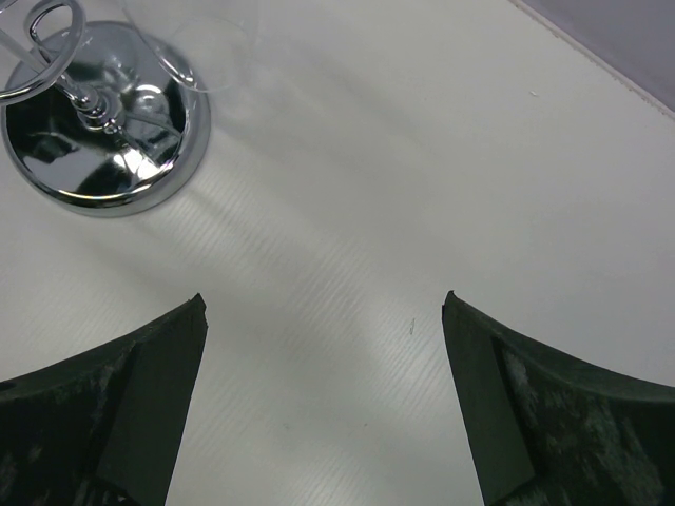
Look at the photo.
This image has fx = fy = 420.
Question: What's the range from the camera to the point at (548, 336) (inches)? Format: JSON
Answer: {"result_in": 12.3}

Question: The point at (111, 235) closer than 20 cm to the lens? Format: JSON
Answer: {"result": false}

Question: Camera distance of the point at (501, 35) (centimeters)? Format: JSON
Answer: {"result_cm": 34.1}

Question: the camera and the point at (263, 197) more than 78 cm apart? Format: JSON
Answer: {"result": false}

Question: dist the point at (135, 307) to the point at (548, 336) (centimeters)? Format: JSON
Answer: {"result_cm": 31.0}

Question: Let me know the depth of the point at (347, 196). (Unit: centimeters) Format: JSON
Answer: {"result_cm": 31.8}

